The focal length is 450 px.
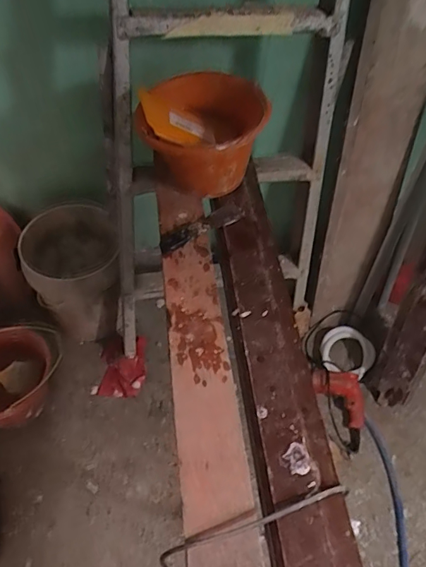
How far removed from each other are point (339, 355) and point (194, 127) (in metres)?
0.976

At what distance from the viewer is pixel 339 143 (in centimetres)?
117.2

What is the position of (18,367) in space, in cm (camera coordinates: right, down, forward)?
(-56.6, 24.6, 132.1)

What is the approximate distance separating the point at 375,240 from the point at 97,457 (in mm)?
1059

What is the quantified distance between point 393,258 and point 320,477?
105.8cm

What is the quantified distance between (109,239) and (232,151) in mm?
751

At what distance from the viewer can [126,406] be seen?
1403 millimetres

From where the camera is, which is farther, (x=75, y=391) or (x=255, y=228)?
(x=75, y=391)

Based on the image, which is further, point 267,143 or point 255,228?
point 267,143

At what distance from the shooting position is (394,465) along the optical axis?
1.330 m

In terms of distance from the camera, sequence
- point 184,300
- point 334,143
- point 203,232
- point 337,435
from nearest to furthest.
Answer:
point 184,300 < point 203,232 < point 334,143 < point 337,435

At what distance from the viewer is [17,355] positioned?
4.323ft

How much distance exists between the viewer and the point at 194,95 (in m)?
0.959

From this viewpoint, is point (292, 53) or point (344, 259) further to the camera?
point (344, 259)

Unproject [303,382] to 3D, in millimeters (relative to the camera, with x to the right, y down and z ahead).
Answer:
(142, 156, 711)

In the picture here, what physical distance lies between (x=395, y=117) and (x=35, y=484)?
1376 millimetres

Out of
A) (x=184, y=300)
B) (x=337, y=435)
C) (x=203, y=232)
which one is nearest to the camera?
(x=184, y=300)

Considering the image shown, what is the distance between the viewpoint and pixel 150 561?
1.165 m

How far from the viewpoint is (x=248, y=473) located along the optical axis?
2.079ft

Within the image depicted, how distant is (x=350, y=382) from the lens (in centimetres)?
139.7

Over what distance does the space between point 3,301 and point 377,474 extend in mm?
1268

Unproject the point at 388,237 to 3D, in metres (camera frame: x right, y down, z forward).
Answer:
(0.539, -0.143, 1.395)

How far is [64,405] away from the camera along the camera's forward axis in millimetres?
1376
